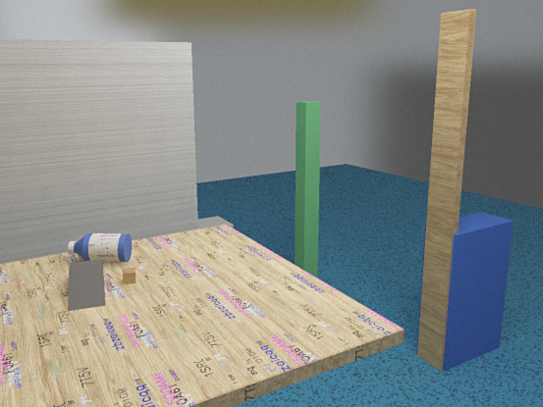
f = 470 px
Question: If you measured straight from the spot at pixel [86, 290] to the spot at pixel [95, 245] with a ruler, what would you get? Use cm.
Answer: 18 centimeters

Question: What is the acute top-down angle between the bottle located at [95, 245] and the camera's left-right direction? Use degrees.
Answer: 0°

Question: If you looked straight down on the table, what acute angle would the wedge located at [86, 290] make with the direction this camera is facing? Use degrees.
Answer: 21°

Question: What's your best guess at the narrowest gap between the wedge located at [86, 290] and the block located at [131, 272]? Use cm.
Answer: 4 centimeters

